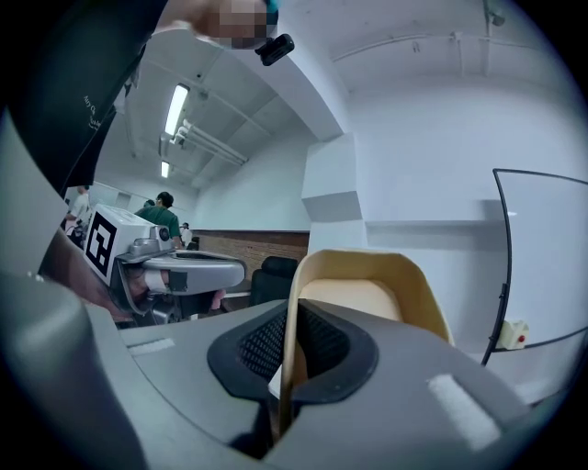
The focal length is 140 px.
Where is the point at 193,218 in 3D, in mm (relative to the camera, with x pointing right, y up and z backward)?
(-3726, 485, -4399)

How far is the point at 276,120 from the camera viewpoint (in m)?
1.767

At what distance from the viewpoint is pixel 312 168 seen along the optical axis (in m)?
1.011

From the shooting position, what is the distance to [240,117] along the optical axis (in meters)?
1.784

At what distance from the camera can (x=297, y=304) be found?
10.1cm

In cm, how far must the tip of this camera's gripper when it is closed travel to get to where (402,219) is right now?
89.7

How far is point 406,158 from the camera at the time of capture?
0.740 metres

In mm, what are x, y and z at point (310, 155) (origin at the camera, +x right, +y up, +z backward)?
(119, 626, -1063)

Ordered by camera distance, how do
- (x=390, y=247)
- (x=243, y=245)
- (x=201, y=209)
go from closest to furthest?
(x=390, y=247) → (x=243, y=245) → (x=201, y=209)

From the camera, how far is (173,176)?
3.512m

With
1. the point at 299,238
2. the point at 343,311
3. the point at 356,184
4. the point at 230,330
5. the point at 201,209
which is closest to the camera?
the point at 230,330

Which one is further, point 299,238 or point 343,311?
point 299,238

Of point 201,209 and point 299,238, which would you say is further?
point 201,209

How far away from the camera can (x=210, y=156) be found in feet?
8.925

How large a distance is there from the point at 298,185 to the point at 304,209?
29.8 cm

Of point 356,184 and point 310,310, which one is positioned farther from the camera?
point 356,184

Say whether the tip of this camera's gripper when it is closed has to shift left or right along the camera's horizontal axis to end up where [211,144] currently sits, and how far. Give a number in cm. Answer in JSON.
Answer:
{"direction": "left", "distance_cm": 140.4}

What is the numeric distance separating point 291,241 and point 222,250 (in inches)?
67.54

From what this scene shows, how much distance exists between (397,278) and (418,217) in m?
0.805

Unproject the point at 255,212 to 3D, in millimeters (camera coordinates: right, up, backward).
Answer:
(-514, 243, -1749)

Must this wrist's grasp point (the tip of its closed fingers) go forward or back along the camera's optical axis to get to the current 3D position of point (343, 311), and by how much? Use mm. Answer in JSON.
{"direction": "back", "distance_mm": 21}

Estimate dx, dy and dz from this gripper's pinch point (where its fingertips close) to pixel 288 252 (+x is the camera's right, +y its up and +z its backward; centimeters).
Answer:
(-7.3, -17.4, -133.7)

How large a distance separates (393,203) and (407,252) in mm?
346

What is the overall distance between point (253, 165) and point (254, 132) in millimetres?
599

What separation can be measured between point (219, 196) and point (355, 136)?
2950 millimetres

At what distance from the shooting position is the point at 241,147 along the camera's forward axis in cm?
236.7

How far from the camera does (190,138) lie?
1713mm
